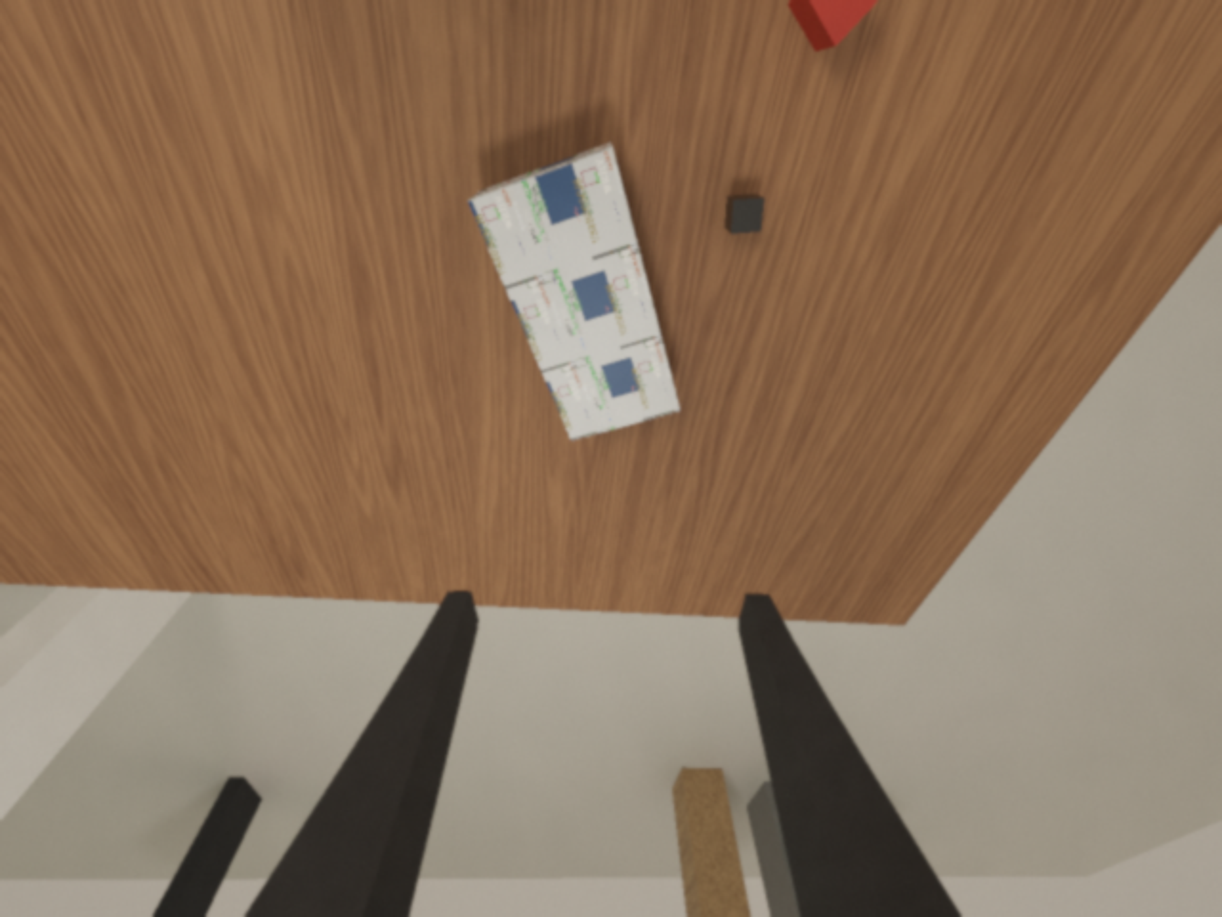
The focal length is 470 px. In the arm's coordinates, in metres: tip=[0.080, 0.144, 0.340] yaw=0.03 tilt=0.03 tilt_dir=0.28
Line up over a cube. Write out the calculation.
Cube: pixel (743, 213)
Going straight down, the gripper lands at: (600, 310)
Offset right in the image: about 0.096 m
Offset up in the image: about 0.057 m
Image right, in the arm's axes = (cos(yaw), sin(yaw)) = (cos(0.03), sin(0.03)) = (1.000, 0.030)
Image up, in the arm's axes = (-sin(yaw), cos(yaw)) = (-0.030, 1.000)
Move = offset right * image right + offset up * image up = 0.096 * (1.000, 0.030) + 0.057 * (-0.030, 1.000) = (0.094, 0.060) m
New position = tip + move = (0.080, 0.144) + (0.094, 0.060) = (0.174, 0.204) m
Length of the move = sqrt(0.094^2 + 0.060^2) = 0.112 m
Lined up to begin with (within 0.02 m)? 0.112 >= 0.02, so no
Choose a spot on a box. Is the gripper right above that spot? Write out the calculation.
Box: pixel (579, 291)
Going straight down, the gripper lands at: (600, 310)
Offset right in the image: about -0.014 m
Offset up in the image: about 0.013 m
Image right, in the arm's axes = (cos(yaw), sin(yaw)) = (cos(0.03), sin(0.03)) = (1.000, 0.030)
Image up, in the arm's axes = (-sin(yaw), cos(yaw)) = (-0.030, 1.000)
Move = offset right * image right + offset up * image up = -0.014 * (1.000, 0.030) + 0.013 * (-0.030, 1.000) = (-0.014, 0.013) m
New position = tip + move = (0.080, 0.144) + (-0.014, 0.013) = (0.066, 0.157) m
Length of the move = sqrt((-0.014)^2 + 0.013^2) = 0.019 m
Lined up (within 0.02 m)? 0.019 < 0.02, so yes
